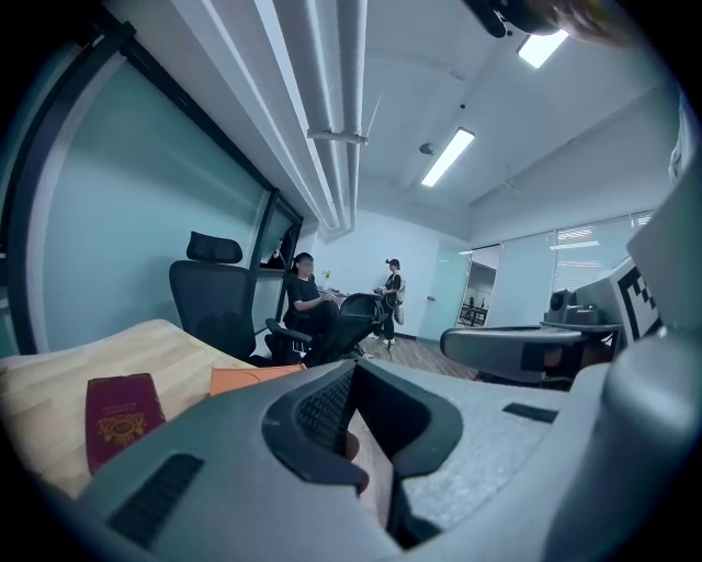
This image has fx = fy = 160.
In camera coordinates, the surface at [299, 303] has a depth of 1.59 meters.
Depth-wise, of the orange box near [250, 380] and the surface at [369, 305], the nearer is the orange box near [250, 380].
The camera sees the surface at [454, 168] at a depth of 2.39 meters.
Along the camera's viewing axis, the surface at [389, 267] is 3.13 meters out.
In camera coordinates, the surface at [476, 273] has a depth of 3.59 meters.
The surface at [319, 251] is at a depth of 3.32 meters.
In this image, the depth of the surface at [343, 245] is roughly 3.33 meters.
